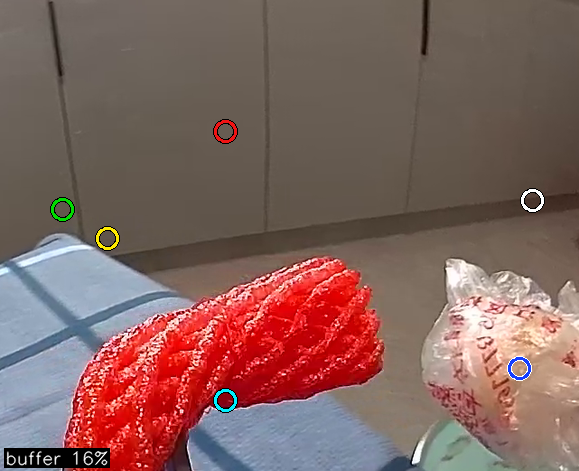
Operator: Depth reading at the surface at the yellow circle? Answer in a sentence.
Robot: The distance from the camera to the surface at the yellow circle is 1176 mm.
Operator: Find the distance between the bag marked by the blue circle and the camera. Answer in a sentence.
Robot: The camera's distance to the bag marked by the blue circle comes out to 174 mm.
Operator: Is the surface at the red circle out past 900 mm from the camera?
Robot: Yep
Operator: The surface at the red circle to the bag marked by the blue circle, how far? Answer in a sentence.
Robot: The real-world distance between the surface at the red circle and the bag marked by the blue circle is approximately 1053 mm.
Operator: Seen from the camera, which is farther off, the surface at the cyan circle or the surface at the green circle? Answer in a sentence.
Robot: Ranking the surface at the cyan circle and the surface at the green circle by depth, the farther comes out as the surface at the green circle.
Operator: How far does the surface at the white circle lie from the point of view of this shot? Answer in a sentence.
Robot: The z-distance from the camera to the surface at the white circle is 1693 mm.
